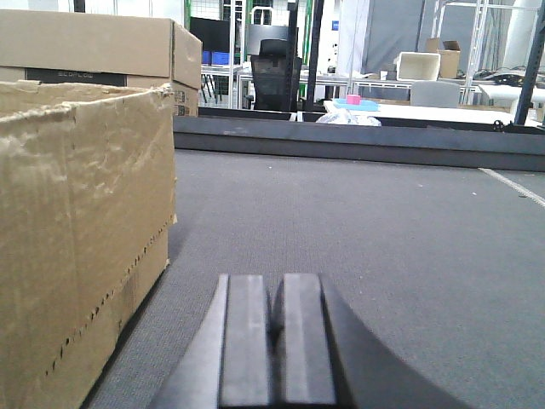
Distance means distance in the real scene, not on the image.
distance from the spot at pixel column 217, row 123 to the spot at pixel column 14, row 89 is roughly 63.4 centimetres
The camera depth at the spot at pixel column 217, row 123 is 106.1 centimetres.
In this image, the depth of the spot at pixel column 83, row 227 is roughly 25.6 centimetres.
